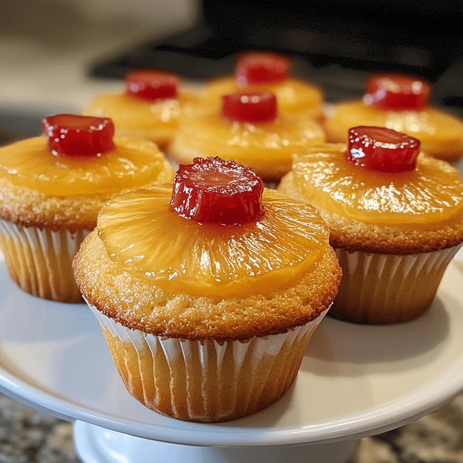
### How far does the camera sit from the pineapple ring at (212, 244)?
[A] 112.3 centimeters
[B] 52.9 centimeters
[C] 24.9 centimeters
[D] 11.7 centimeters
C

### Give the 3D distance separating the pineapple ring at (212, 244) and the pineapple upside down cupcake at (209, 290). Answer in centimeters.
1.4 centimeters.

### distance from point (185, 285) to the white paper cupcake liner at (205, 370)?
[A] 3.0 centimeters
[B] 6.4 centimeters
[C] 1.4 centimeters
A

